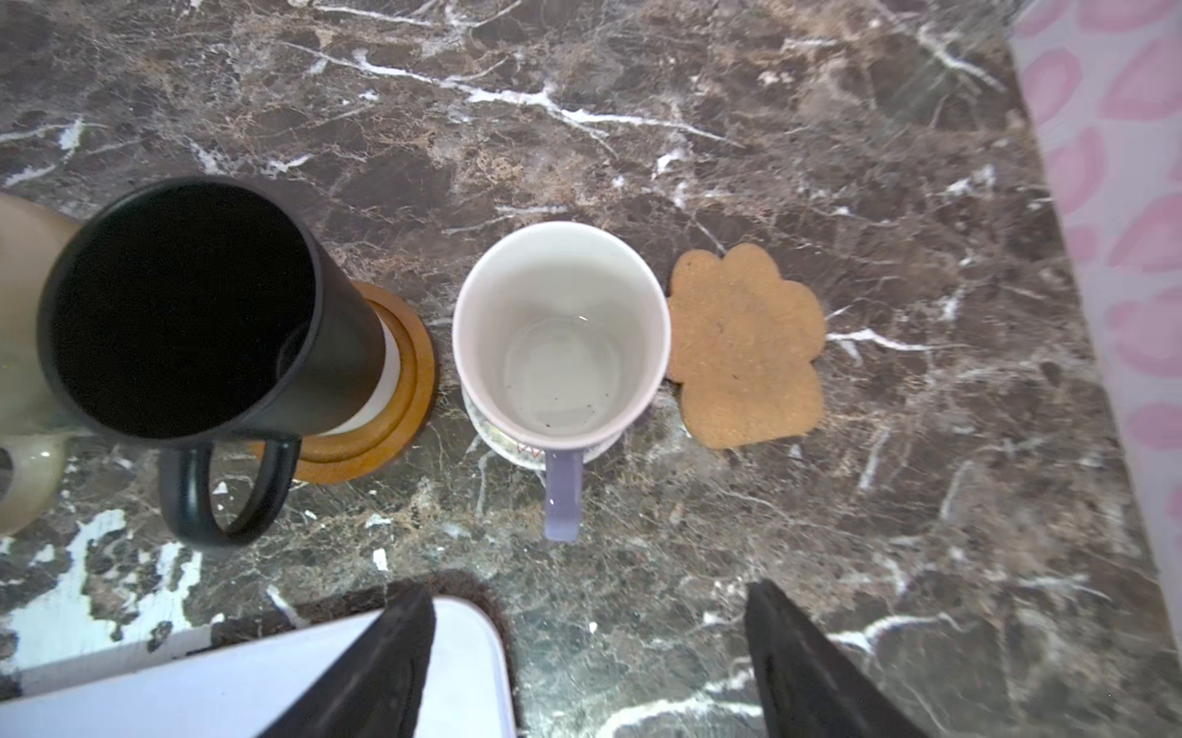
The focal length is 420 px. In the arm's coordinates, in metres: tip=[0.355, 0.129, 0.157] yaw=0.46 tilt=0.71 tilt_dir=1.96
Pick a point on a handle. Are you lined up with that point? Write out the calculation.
Handle: at (564, 462)
Where the gripper would land if lowered vertically: (571, 548)
Offset right in the picture: about -0.003 m
Offset up in the picture: about 0.032 m
Picture right, in the arm's axes = (cos(yaw), sin(yaw)) = (cos(0.46), sin(0.46)) = (0.896, 0.444)
Picture up, in the arm's axes = (-sin(yaw), cos(yaw)) = (-0.444, 0.896)
Move = offset right * picture right + offset up * picture up = -0.003 * (0.896, 0.444) + 0.032 * (-0.444, 0.896) = (-0.017, 0.027) m
Goal = tip + move = (0.355, 0.129) + (-0.017, 0.027) = (0.338, 0.156) m
Distance to move = sqrt((-0.017)^2 + 0.027^2) = 0.032 m
Lined up (within 0.02 m)? 0.032 >= 0.02, so no
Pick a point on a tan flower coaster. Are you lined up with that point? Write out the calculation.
Tan flower coaster: at (748, 321)
Where the gripper would land if lowered vertically: (571, 548)
Offset right in the picture: about 0.115 m
Offset up in the picture: about 0.116 m
Picture right, in the arm's axes = (cos(yaw), sin(yaw)) = (cos(0.46), sin(0.46)) = (0.896, 0.444)
Picture up, in the arm's axes = (-sin(yaw), cos(yaw)) = (-0.444, 0.896)
Move = offset right * picture right + offset up * picture up = 0.115 * (0.896, 0.444) + 0.116 * (-0.444, 0.896) = (0.052, 0.155) m
Goal = tip + move = (0.355, 0.129) + (0.052, 0.155) = (0.407, 0.284) m
Distance to move = sqrt(0.052^2 + 0.155^2) = 0.163 m
Lined up (within 0.02 m)? 0.163 >= 0.02, so no
